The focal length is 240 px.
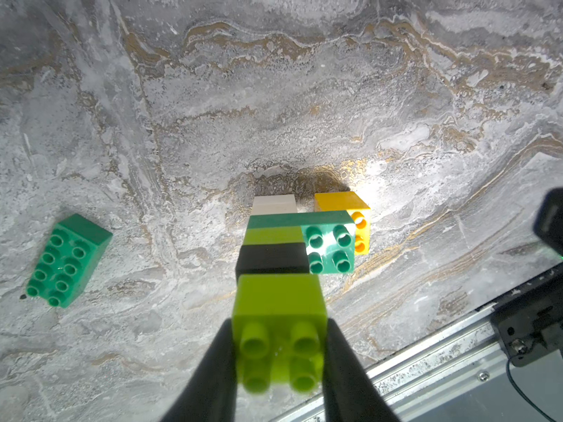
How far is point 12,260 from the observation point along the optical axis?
197mm

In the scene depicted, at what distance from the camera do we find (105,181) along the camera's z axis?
179mm

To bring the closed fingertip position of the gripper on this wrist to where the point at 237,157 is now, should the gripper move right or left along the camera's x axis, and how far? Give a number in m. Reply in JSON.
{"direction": "left", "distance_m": 0.033}

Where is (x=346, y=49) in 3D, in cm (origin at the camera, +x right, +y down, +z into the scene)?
(4.4, -10.3, 15.7)

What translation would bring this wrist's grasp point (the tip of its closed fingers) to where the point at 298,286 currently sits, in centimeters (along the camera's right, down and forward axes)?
(0.6, -2.3, -1.5)

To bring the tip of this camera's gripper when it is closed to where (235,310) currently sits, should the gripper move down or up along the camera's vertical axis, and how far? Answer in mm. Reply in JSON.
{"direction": "up", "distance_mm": 18}

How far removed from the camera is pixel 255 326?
73mm

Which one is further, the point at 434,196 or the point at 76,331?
the point at 76,331

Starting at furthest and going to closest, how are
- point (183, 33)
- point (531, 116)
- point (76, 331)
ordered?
point (76, 331) → point (531, 116) → point (183, 33)

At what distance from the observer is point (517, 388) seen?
0.871ft

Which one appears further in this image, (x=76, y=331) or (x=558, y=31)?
(x=76, y=331)

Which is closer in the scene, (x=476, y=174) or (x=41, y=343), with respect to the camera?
(x=476, y=174)

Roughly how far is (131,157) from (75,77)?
5.6 cm

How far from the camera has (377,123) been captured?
6.86 inches

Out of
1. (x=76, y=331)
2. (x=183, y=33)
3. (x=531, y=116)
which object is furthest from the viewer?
(x=76, y=331)

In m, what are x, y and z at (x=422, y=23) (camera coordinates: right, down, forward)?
(0.095, -0.118, 0.154)

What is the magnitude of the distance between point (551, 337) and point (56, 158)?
1.498ft

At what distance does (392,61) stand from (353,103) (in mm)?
36

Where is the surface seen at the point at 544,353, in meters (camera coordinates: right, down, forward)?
(0.265, 0.135, 0.244)

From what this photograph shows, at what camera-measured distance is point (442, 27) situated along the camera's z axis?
0.155m

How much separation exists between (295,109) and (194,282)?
0.160 metres

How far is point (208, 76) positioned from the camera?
0.519 ft

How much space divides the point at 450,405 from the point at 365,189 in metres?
0.273

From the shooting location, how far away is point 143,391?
0.250 m

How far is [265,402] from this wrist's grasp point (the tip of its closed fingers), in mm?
225

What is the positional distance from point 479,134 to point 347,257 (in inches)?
5.68

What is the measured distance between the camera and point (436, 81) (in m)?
0.166
